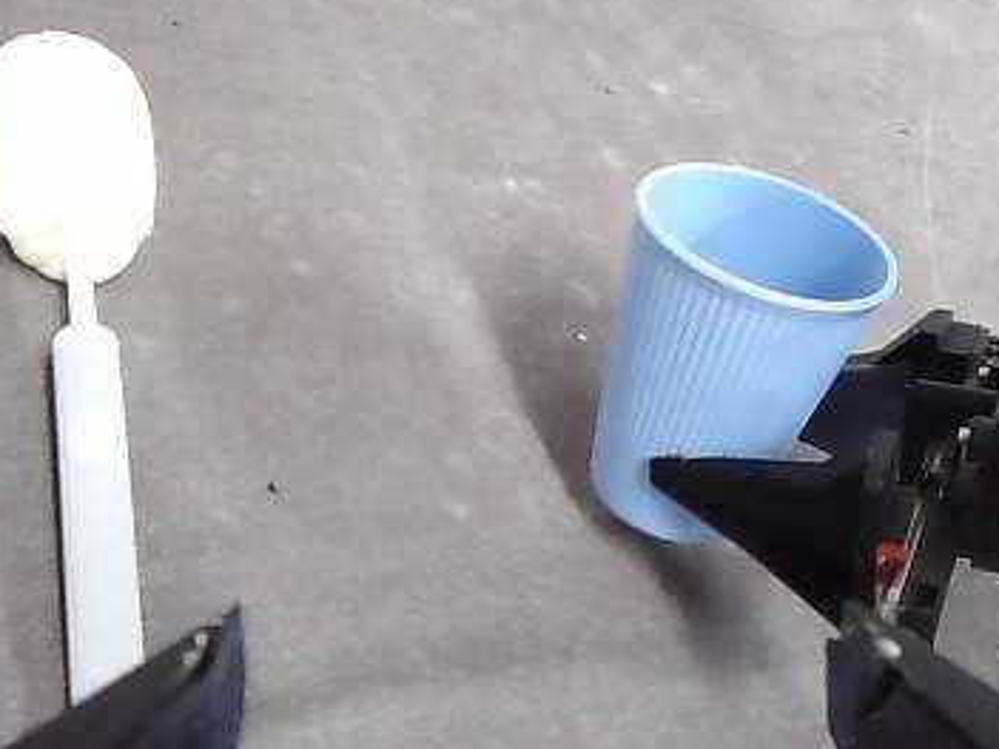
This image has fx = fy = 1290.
| the brush L-R distance from jaws (m) | 0.136 to the left |
| lateral move to align with the cup (m) | 0.058 to the right |
| the cup camera distance (m) | 0.383 |
| the brush forward separation from the gripper tips along the approach axis (m) | 0.245 |
